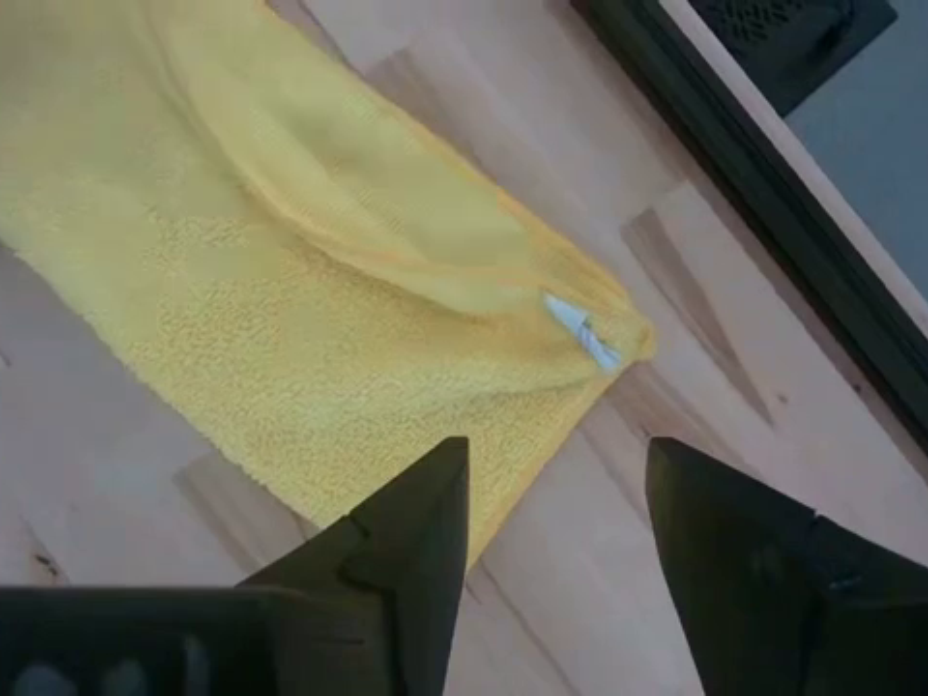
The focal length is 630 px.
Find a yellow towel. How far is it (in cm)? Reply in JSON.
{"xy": [323, 287], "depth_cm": 24.9}
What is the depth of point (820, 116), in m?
1.203
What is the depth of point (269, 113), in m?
0.255
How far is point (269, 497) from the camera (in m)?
0.237
